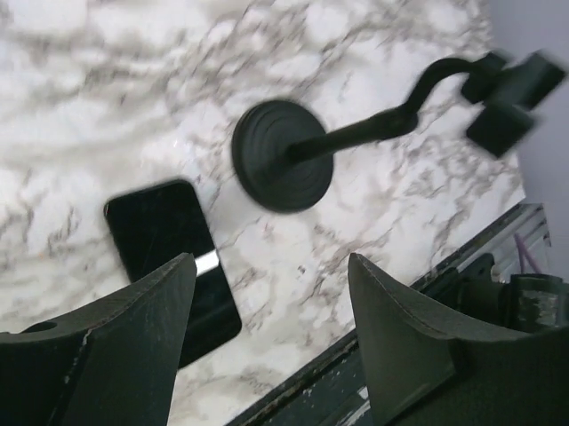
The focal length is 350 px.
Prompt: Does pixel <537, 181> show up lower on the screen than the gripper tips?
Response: No.

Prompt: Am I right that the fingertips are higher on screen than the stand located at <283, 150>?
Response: No.

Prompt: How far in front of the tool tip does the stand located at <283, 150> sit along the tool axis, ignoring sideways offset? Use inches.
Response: About 6.9 in along the axis.

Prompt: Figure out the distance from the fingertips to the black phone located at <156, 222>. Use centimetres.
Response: Around 15.4 cm, I'd say.

